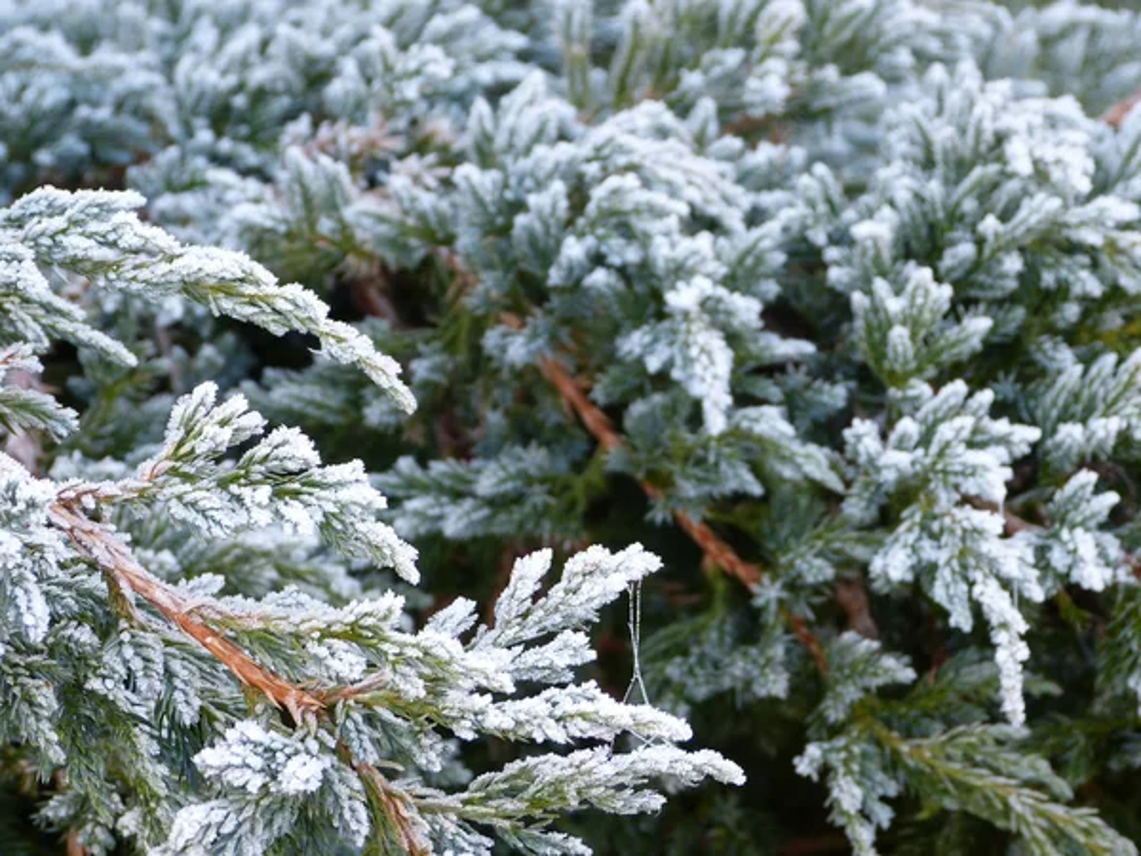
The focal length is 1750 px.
the frost-covered sprig at (x=949, y=524) distance from the evergreen branch at (x=679, y=516) (inches) = 4
the small branch fork at (x=227, y=651) or the evergreen branch at (x=679, y=516) nearer camera = small branch fork
